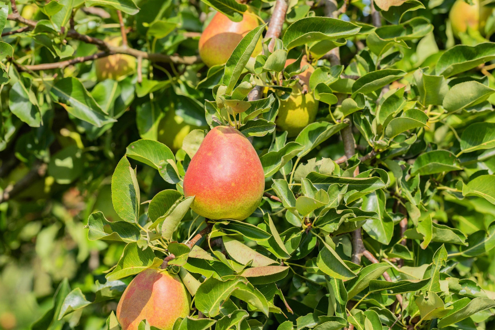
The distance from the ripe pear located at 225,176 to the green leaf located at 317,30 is 19.7 cm.
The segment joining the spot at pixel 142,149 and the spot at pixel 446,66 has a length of 34.4 cm.
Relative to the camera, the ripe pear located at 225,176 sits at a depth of 49.3 cm.
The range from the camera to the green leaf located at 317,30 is 58.4 cm.
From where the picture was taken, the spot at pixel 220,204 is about 49.6 cm away.
